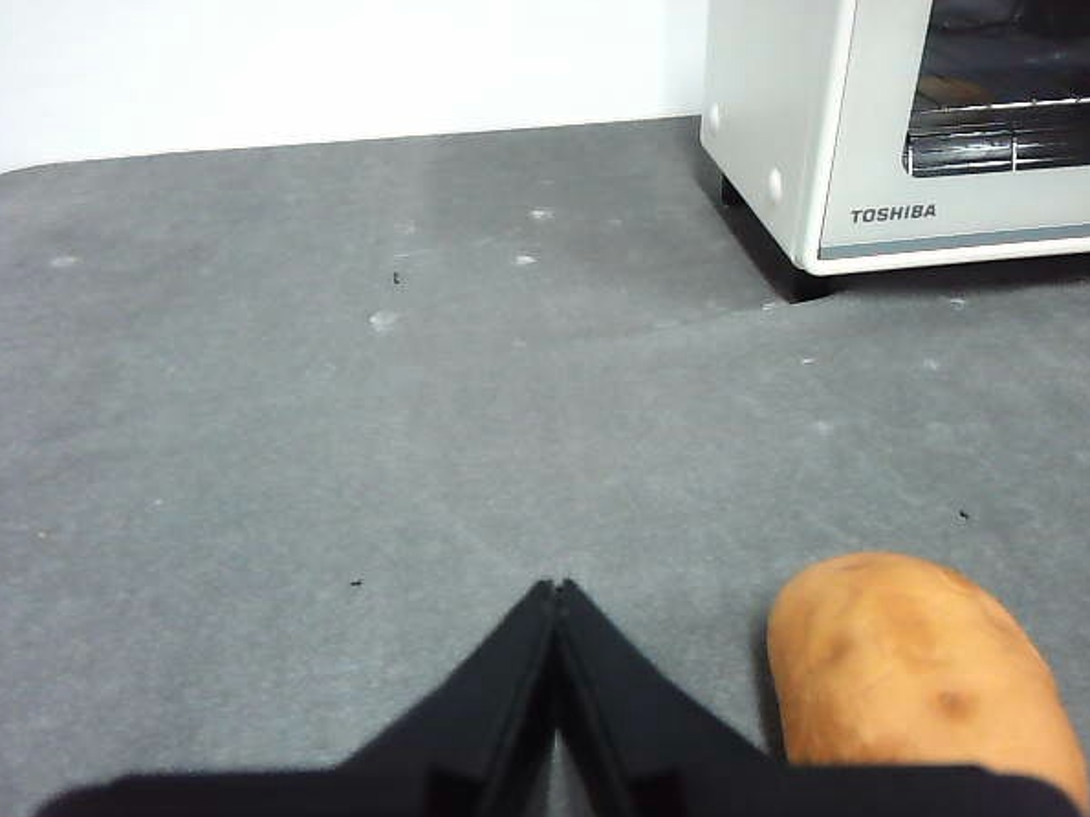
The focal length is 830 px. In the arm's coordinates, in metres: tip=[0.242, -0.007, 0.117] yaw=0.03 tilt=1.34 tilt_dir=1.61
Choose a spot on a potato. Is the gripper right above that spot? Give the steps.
Potato: at (900, 664)
Spot straight below the gripper: below the image
Offset right in the image ≈ 0.073 m
Offset up in the image ≈ 0.042 m
Image right, in the arm's axes = (cos(yaw), sin(yaw)) = (cos(0.03), sin(0.03)) = (1.000, 0.030)
Image up, in the arm's axes = (-sin(yaw), cos(yaw)) = (-0.030, 1.000)
Move = offset right × image right + offset up × image up = 0.073 × (1.000, 0.030) + 0.042 × (-0.030, 1.000) = (0.072, 0.044) m
New position = tip + move = (0.242, -0.007) + (0.072, 0.044) = (0.314, 0.037) m
Length of the move = √(0.072² + 0.044²) = 0.084 m
Lined up (within 0.02 m)? 0.084 ≥ 0.02, so no
